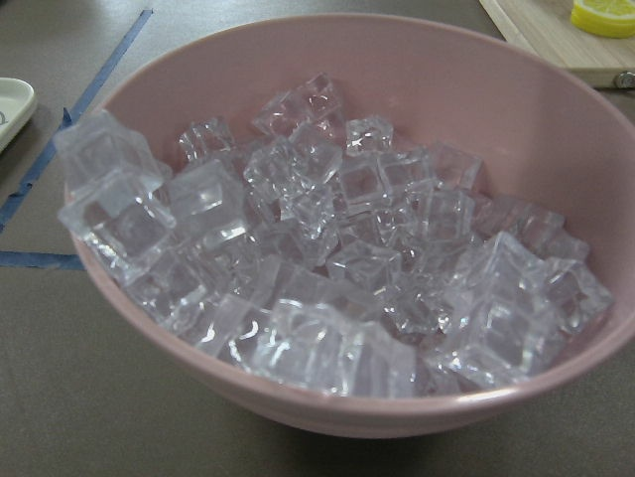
Prompt: Which object lies further away from the lens, the surface at (189, 453) or the surface at (360, 32)?
1: the surface at (189, 453)
2: the surface at (360, 32)
Response: 2: the surface at (360, 32)

Prompt: what depth is the surface at (348, 202) at
1: 21 centimetres
2: 5 centimetres
3: 10 centimetres
4: 44 centimetres
Response: 1: 21 centimetres

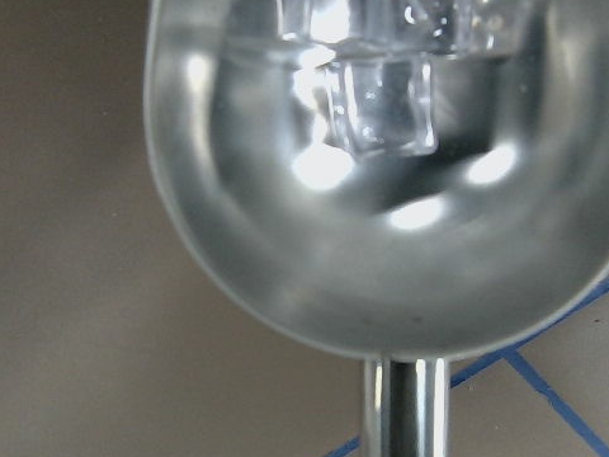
Prompt: Which object lies further away from the lens, the surface at (133, 295) or the surface at (599, 222)?
1: the surface at (133, 295)
2: the surface at (599, 222)
Response: 1: the surface at (133, 295)

Prompt: what depth is the surface at (201, 392) at
1: 20 centimetres
2: 39 centimetres
Response: 2: 39 centimetres

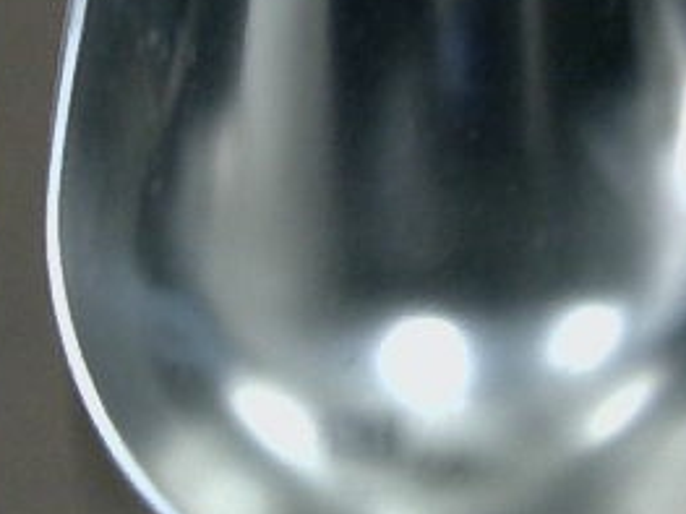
Prompt: what depth is the surface at (16, 423) at
1: 19 centimetres
2: 46 centimetres
3: 30 centimetres
Response: 1: 19 centimetres

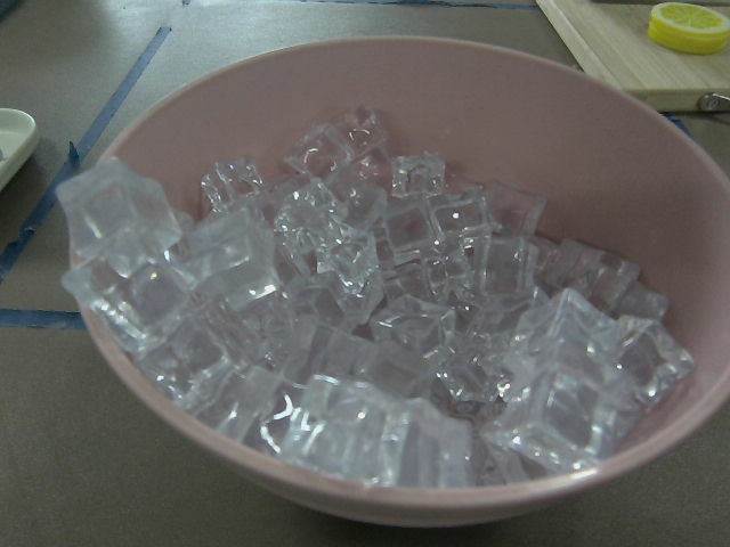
Prompt: what depth is the surface at (218, 523) at
1: 19 centimetres
2: 10 centimetres
Response: 1: 19 centimetres

